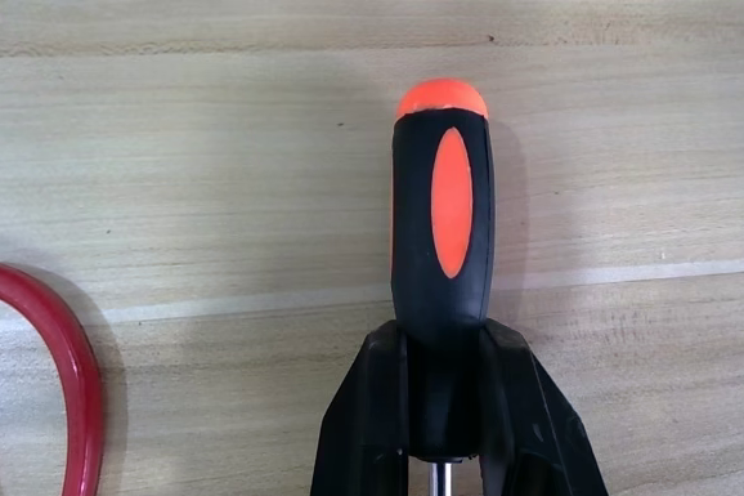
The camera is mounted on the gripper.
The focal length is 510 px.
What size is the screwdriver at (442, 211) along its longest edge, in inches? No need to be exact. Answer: about 2 in
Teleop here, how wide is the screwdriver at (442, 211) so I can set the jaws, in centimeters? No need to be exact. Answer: about 2 cm
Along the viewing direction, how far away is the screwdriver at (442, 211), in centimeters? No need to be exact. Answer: about 11 cm
